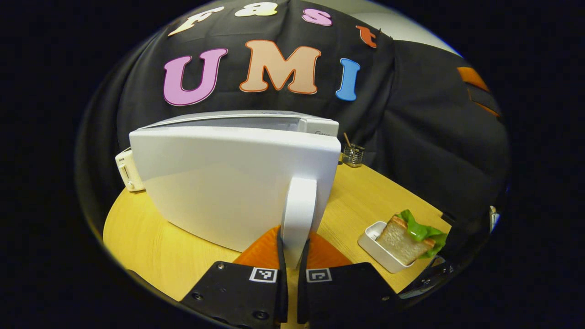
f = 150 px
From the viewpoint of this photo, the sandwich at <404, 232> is 6.3 inches away.
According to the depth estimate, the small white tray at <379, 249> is 7.5 inches from the camera.
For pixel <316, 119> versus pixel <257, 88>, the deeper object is pixel <257, 88>.
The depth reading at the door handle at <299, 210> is 3.6 inches.
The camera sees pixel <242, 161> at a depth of 4.2 inches.
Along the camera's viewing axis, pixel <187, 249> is 7.0 inches out.
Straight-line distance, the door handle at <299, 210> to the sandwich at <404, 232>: 8.1 inches.
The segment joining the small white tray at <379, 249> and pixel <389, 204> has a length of 10.2 inches.
